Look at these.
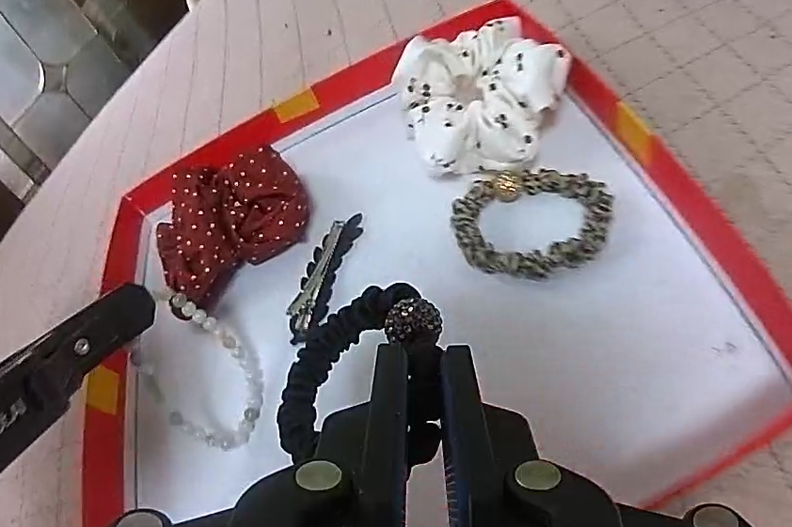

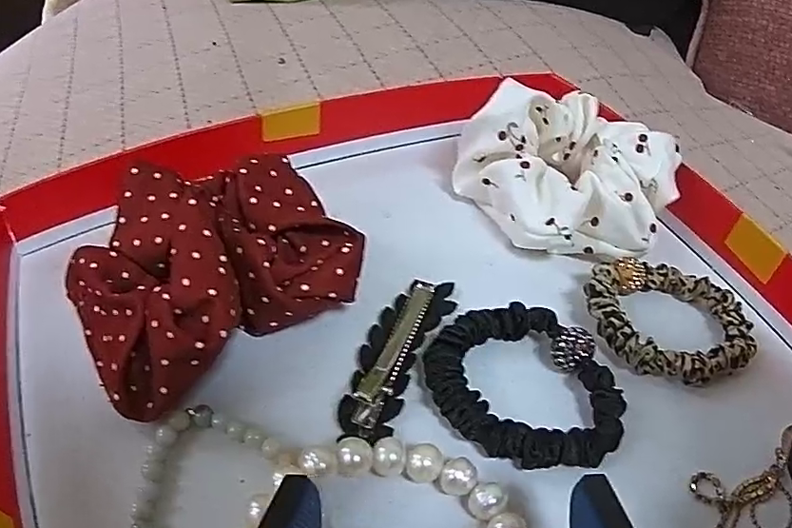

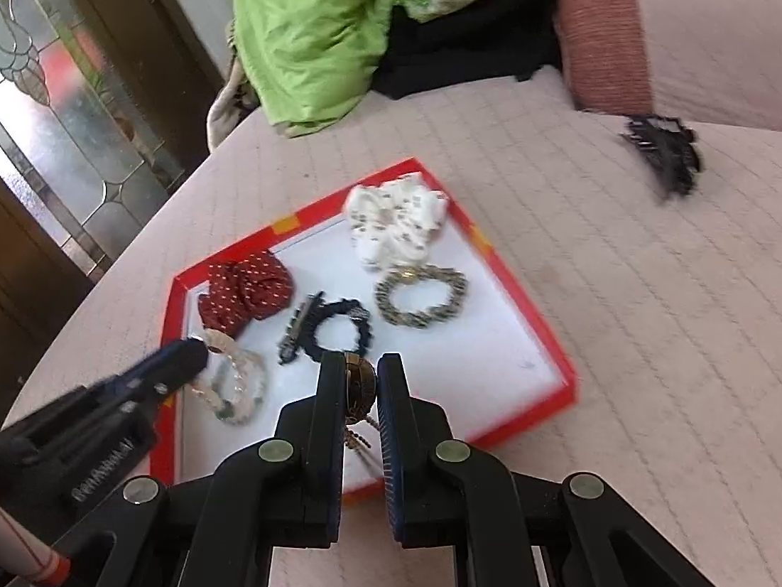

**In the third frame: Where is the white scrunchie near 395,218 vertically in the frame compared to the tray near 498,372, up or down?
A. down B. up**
B. up

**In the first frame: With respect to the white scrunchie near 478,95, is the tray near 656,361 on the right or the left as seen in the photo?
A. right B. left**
A. right

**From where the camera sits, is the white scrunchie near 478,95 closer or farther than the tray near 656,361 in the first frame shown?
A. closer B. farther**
B. farther

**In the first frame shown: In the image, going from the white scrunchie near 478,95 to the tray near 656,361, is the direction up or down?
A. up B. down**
B. down

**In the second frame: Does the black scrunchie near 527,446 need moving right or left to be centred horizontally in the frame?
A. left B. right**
A. left

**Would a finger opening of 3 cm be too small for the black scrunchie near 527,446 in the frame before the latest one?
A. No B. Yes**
B. Yes

